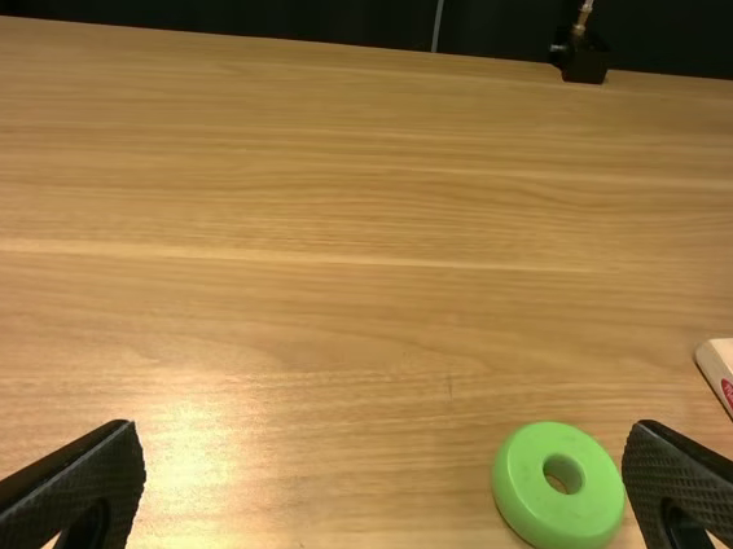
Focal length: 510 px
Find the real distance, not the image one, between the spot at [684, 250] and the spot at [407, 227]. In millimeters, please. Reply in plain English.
Straight-line distance, the spot at [684, 250] to the spot at [407, 227]: 195 mm.

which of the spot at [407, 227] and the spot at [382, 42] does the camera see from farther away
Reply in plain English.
Of the spot at [407, 227] and the spot at [382, 42], the more remote from the camera is the spot at [382, 42].

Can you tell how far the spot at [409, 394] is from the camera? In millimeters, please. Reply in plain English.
The z-distance from the camera to the spot at [409, 394] is 245 mm.

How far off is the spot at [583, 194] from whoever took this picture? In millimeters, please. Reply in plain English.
From the look of it, the spot at [583, 194] is 386 mm from the camera.

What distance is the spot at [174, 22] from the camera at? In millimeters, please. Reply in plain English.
The camera's distance to the spot at [174, 22] comes out to 554 mm.

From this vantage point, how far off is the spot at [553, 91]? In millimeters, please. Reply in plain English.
From the lens, the spot at [553, 91] is about 522 mm away.

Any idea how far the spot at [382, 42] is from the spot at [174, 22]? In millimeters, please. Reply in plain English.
A straight line from the spot at [382, 42] to the spot at [174, 22] would be 229 mm long.

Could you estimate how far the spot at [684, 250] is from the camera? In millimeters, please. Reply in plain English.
Looking through the camera, the spot at [684, 250] is about 347 mm away.

